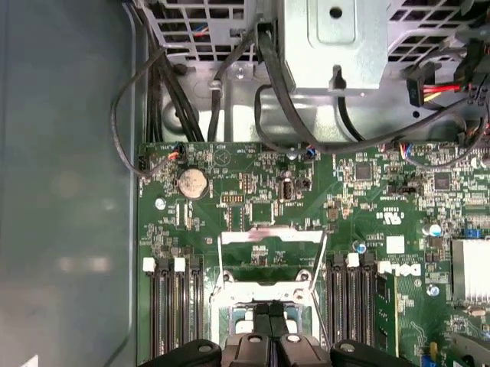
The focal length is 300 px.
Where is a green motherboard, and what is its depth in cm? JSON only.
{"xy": [243, 210], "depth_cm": 21.8}
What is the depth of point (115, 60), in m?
0.187
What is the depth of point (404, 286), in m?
0.217
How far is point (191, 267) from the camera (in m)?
0.197
